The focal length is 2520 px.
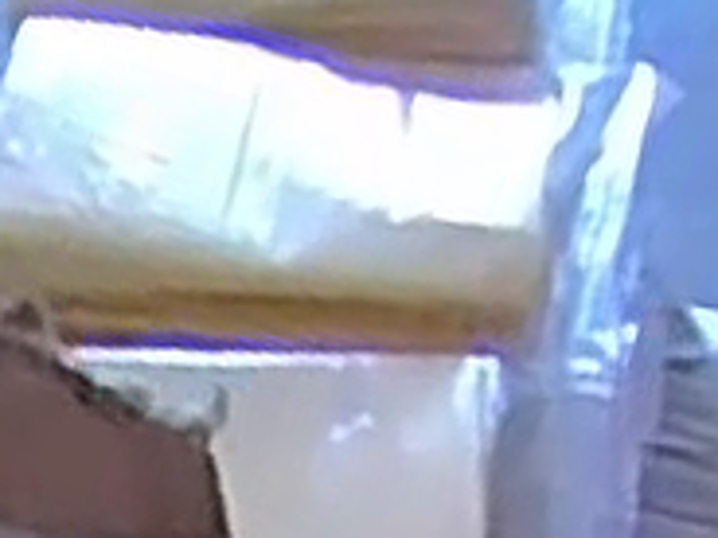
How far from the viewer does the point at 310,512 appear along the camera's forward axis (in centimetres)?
75.3

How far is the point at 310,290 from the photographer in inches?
34.87

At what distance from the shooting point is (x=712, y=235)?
1431 millimetres

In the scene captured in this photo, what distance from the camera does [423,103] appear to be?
93.1cm

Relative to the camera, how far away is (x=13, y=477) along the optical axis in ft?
1.805

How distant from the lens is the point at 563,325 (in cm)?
83.8

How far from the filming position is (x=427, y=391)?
815 mm

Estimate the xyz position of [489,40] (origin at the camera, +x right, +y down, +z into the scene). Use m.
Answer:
(0.051, -0.089, 0.998)

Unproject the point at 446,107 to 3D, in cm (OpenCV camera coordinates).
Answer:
(3.2, -5.9, 93.3)

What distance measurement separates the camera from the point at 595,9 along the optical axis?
105.6 cm

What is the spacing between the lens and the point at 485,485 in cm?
79.7

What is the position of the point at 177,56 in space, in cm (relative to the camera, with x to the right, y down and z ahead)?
(-6.9, -8.1, 95.3)
